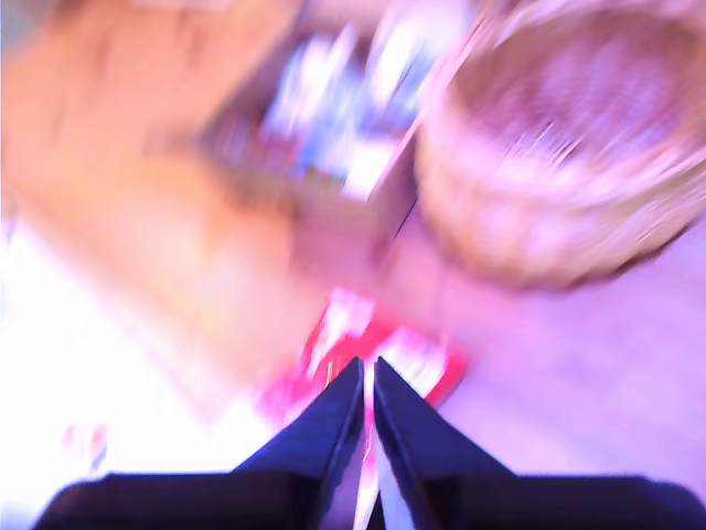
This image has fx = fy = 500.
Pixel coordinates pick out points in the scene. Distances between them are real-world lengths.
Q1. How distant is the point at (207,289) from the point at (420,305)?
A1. 18.2 cm

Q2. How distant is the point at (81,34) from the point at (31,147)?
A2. 22.9 cm

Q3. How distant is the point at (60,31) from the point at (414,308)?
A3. 72.6 cm

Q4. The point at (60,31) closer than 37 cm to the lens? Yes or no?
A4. No

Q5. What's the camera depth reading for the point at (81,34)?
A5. 72.4 cm

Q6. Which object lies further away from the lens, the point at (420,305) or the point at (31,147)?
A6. The point at (31,147)

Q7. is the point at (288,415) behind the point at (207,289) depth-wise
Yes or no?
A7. No

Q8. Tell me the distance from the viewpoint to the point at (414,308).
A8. 37.1 cm

